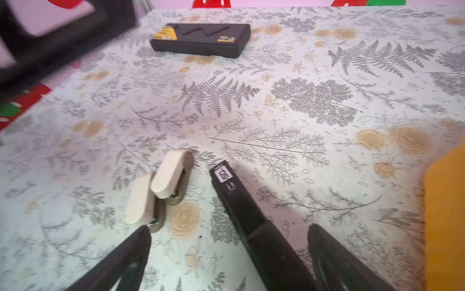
The black stapler located at x=235, y=201 sits 62 mm from the gripper's fingertips.
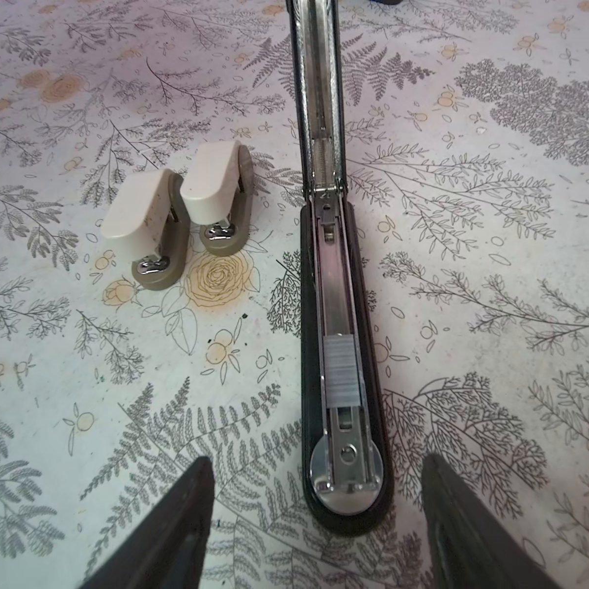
The long black stapler located at x=339, y=285 sits 75 mm from the gripper's fingertips.
